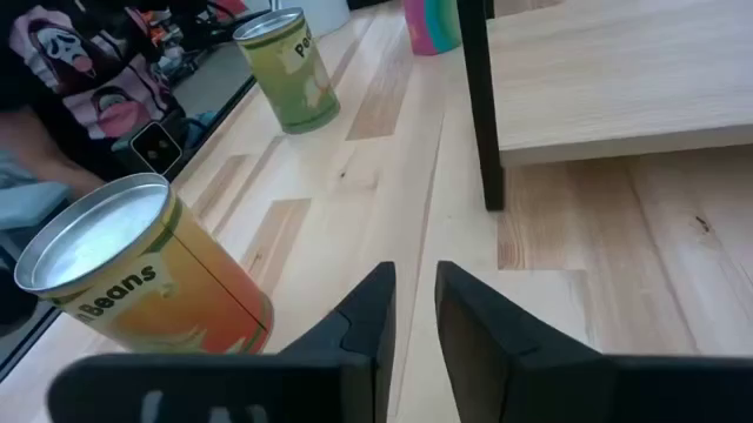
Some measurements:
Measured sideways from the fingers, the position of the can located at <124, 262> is 4.3 inches to the left.
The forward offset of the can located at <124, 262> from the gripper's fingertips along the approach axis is 1.3 inches.
